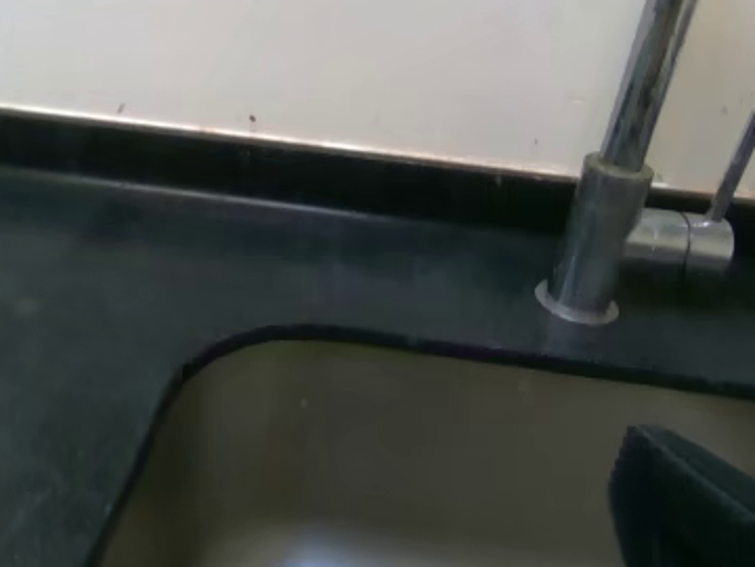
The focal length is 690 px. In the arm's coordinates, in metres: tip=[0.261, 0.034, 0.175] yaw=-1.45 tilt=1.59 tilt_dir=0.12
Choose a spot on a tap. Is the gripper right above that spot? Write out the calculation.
Tap: at (640, 93)
Spot straight below the gripper: below the picture
Error right in the picture ≈ 0.185 m
Error up in the picture ≈ 0.271 m
Picture right, in the arm's axes = (cos(yaw), sin(yaw)) = (cos(-1.45), sin(-1.45)) = (0.121, -0.993)
Picture up, in the arm's axes = (-sin(yaw), cos(yaw)) = (0.993, 0.121)
Move = error right × picture right + error up × picture up = 0.185 × (0.121, -0.993) + 0.271 × (0.993, 0.121) = (0.291, -0.151) m
Target = tip + move = (0.261, 0.034) + (0.291, -0.151) = (0.552, -0.117) m
Distance to move = √(0.291² + (-0.151)²) = 0.328 m
Lined up (within 0.02 m)? 0.328 ≥ 0.02, so no
